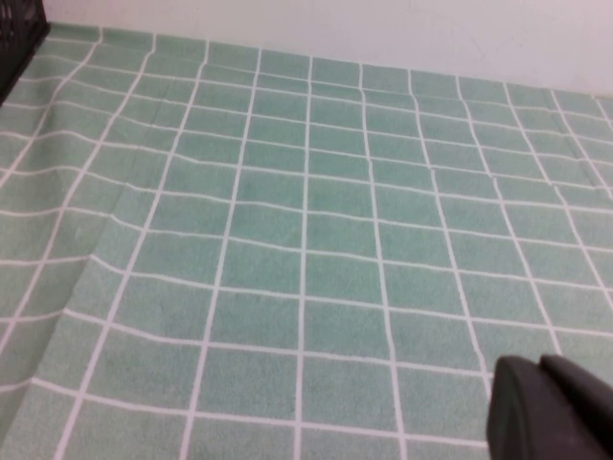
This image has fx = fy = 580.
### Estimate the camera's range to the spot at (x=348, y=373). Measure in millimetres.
289 mm

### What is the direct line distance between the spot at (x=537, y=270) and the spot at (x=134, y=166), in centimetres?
26.9 cm

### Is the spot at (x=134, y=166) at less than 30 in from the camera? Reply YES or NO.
YES

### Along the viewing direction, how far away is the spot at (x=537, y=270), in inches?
14.4 in

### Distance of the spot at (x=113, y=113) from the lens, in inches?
16.8 in

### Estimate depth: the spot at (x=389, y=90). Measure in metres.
0.508 m

